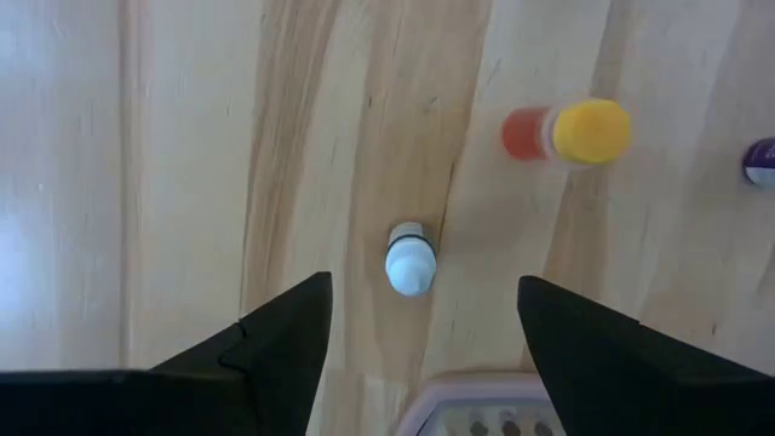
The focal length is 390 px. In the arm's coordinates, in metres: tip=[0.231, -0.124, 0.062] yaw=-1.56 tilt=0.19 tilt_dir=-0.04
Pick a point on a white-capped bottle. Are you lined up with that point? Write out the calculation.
White-capped bottle: pixel (411, 257)
Going straight down, the gripper lands at: (422, 273)
Error right in the image ≈ -0.003 m
Error up in the image ≈ 0.004 m
Image right, in the arm's axes = (cos(yaw), sin(yaw)) = (cos(-1.56), sin(-1.56)) = (0.011, -1.000)
Image up, in the arm's axes = (-sin(yaw), cos(yaw)) = (1.000, 0.011)
Move = error right × image right + error up × image up = -0.003 × (0.011, -1.000) + 0.004 × (1.000, 0.011) = (0.004, 0.003) m
New position = tip + move = (0.231, -0.124) + (0.004, 0.003) = (0.235, -0.121) m
Distance to move = √(0.004² + 0.003²) = 0.005 m
Lined up (within 0.02 m)? 0.005 < 0.02, so yes
